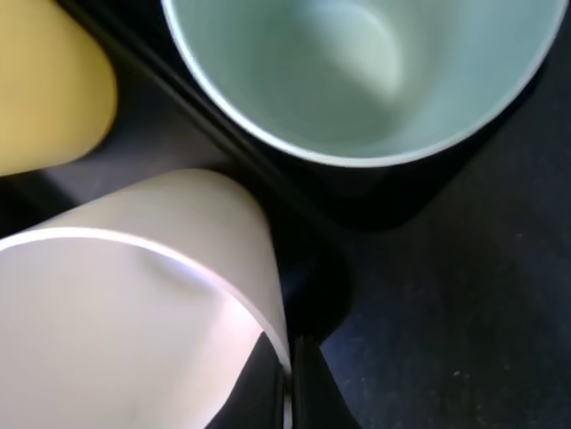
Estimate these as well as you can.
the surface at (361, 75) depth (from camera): 0.15 m
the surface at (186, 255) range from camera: 0.07 m
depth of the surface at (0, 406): 0.08 m
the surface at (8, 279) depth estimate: 0.09 m
